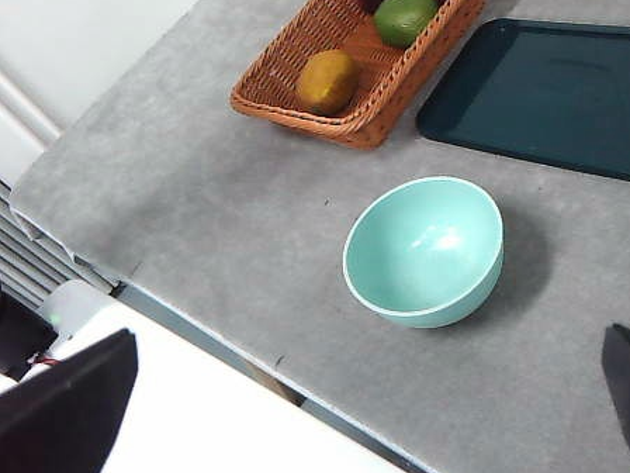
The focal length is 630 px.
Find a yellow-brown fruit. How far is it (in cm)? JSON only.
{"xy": [328, 82], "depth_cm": 62.2}
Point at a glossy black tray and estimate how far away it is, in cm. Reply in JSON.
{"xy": [598, 102], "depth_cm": 54.0}
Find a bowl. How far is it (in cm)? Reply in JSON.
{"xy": [425, 251], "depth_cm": 50.6}
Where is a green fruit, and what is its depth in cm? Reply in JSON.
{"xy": [404, 16], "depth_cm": 63.9}
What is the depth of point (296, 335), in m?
0.51
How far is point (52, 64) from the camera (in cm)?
150.9
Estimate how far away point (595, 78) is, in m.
0.56
